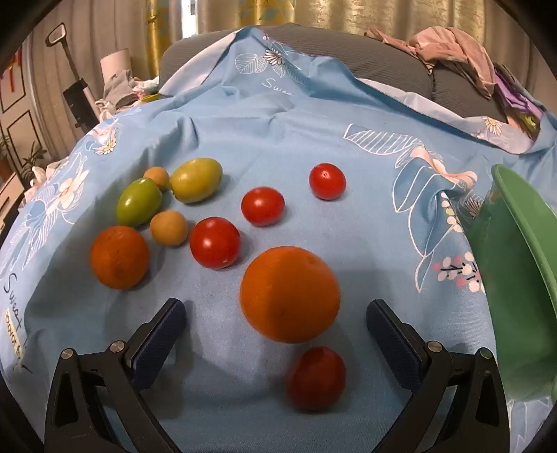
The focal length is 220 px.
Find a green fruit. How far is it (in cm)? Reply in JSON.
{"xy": [196, 179], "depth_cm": 15.3}
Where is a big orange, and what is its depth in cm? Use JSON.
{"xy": [289, 290], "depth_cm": 7.9}
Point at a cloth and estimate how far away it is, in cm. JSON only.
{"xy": [258, 106], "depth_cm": 24.6}
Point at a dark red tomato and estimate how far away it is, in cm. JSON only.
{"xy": [215, 241], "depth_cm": 11.4}
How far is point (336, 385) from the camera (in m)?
0.07
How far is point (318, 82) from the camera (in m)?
0.37
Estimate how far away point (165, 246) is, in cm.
13.7
